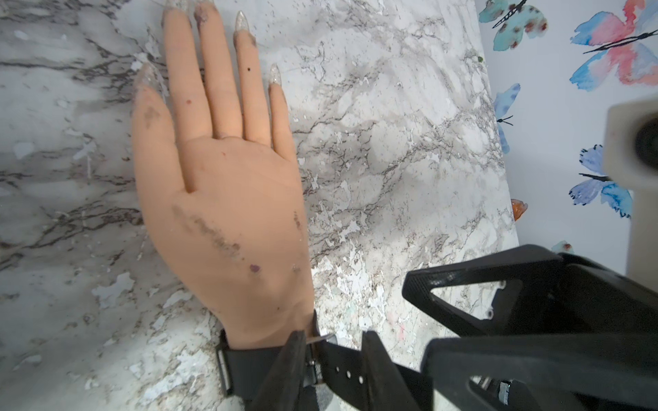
What distance separates point (x=160, y=351) from the camera? Answer in a sentence. Seen from the camera, point (x=160, y=351) lies at a depth of 12.2 centimeters.
Depth reading at point (x=78, y=108)? Answer in a sentence. The depth at point (x=78, y=108) is 11.2 centimeters.
Calculate the distance from point (x=372, y=374) to point (x=160, y=351). Answer in a sentence. The estimated distance from point (x=160, y=351) to point (x=372, y=374) is 11.7 centimeters.
